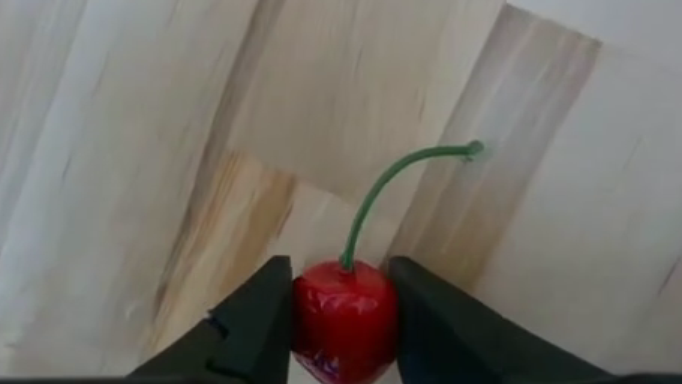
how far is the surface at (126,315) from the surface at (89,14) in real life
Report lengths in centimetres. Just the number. 8.4
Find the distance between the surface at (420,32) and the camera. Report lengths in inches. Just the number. 4.8
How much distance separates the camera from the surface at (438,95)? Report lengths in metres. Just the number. 0.121
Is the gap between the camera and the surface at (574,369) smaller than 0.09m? Yes.
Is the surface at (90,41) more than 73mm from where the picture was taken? Yes.
